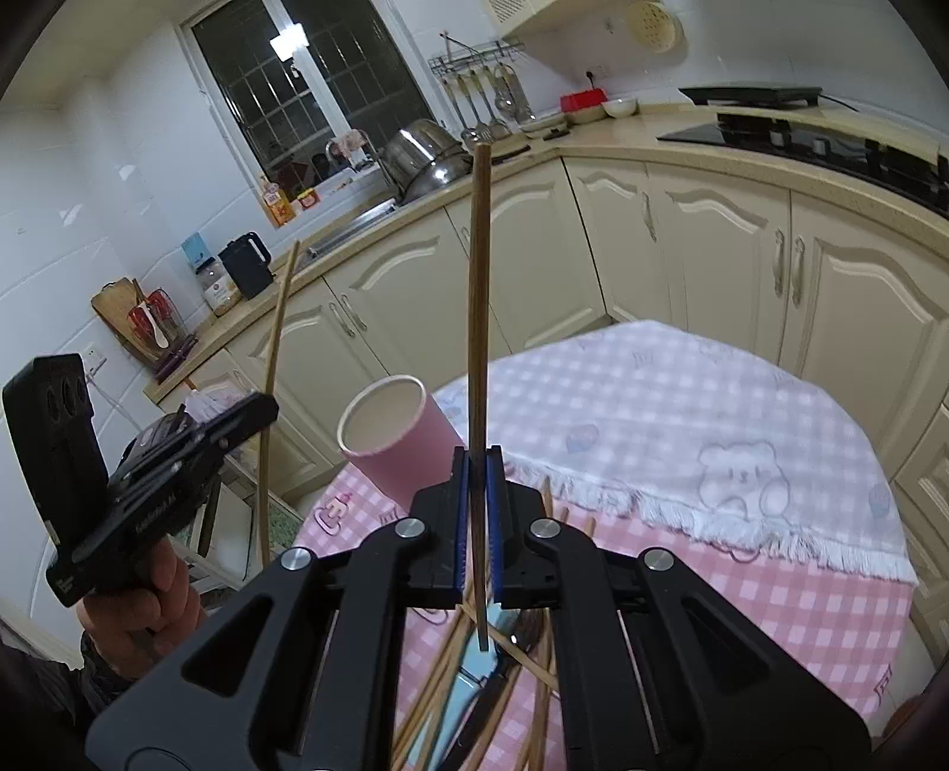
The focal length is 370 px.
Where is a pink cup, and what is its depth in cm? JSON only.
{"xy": [396, 442], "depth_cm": 23.9}
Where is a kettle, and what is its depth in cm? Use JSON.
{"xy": [250, 270], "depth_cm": 113.5}
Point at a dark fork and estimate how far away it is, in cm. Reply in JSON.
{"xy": [522, 629], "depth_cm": 19.1}
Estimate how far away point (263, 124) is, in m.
1.178
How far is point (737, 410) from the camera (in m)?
0.250
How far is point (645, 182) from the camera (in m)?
0.768
